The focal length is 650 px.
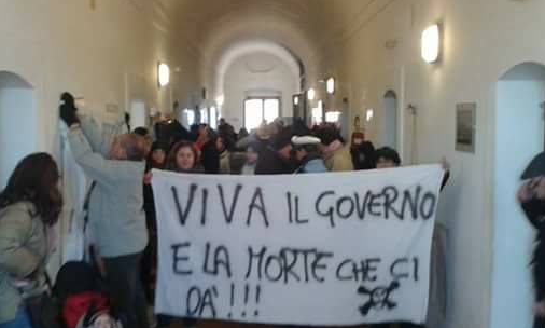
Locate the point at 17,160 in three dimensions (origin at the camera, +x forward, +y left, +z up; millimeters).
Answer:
(3981, 1587, 23)

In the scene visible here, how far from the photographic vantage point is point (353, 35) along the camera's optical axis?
975 centimetres

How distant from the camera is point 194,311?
472 cm

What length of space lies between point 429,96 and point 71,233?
314cm

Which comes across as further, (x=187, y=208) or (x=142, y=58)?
(x=142, y=58)

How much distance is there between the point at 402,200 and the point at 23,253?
2.59 m

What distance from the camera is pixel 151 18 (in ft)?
26.0

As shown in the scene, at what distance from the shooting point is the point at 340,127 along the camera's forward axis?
1139cm

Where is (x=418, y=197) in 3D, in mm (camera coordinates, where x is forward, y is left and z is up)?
(4607, -1025, -238)

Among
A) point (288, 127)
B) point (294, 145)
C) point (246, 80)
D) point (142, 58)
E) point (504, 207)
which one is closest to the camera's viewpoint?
point (504, 207)

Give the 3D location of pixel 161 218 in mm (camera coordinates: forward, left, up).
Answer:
(4682, 810, -395)

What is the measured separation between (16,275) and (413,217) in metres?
2.67

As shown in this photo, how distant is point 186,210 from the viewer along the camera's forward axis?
15.3 ft

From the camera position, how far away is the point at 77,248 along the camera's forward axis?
4.77 meters

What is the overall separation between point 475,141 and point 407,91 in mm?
2012

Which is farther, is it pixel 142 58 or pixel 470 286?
pixel 142 58

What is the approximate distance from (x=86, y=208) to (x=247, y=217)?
4.11 ft

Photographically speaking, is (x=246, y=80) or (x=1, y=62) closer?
(x=1, y=62)

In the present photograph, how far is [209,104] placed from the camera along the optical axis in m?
18.6

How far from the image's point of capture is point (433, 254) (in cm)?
523

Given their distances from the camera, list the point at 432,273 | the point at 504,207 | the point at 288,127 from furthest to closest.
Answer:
the point at 288,127 → the point at 432,273 → the point at 504,207

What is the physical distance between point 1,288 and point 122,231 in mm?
1282

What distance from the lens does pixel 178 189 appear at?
4.68 metres
